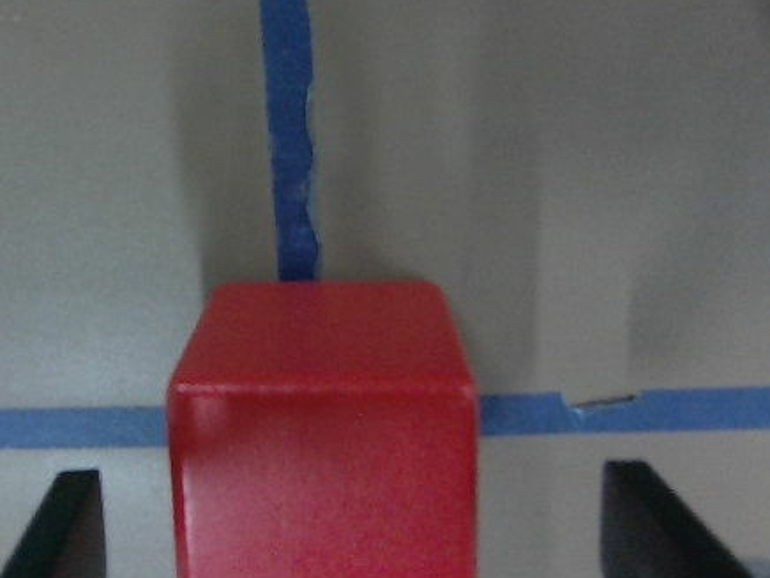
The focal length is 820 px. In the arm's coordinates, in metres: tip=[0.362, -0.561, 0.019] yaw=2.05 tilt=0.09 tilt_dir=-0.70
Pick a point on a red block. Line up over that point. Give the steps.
Red block: pixel (322, 442)
Where the gripper would land: (346, 483)
Gap right in the image ≈ -0.003 m
Gap up in the image ≈ 0.022 m
Image right, in the arm's axes = (cos(yaw), sin(yaw)) = (cos(2.05), sin(2.05)) = (-0.461, 0.887)
Image up, in the arm's axes = (-sin(yaw), cos(yaw)) = (-0.887, -0.461)
Move = gap right × image right + gap up × image up = -0.003 × (-0.461, 0.887) + 0.022 × (-0.887, -0.461) = (-0.018, -0.013) m
New position = tip + move = (0.362, -0.561) + (-0.018, -0.013) = (0.344, -0.574) m
Distance to move = √((-0.018)² + (-0.013)²) = 0.022 m
Lined up before moving (within 0.02 m)? 0.022 ≥ 0.02, so no
